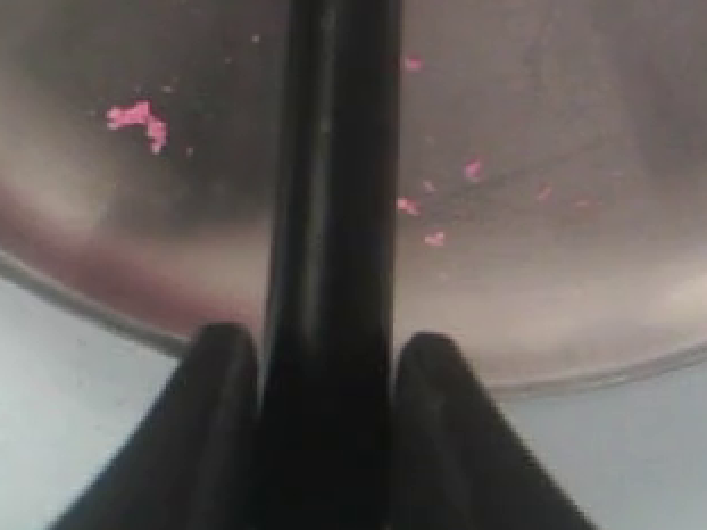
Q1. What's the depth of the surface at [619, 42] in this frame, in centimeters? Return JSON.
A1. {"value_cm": 19.8}

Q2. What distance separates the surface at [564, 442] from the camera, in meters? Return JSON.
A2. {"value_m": 0.219}

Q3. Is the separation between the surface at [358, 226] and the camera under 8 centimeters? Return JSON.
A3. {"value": false}

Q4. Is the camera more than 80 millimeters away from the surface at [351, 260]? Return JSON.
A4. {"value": true}

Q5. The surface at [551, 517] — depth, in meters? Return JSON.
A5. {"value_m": 0.085}

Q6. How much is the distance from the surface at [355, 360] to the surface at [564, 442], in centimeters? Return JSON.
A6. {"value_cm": 11.8}

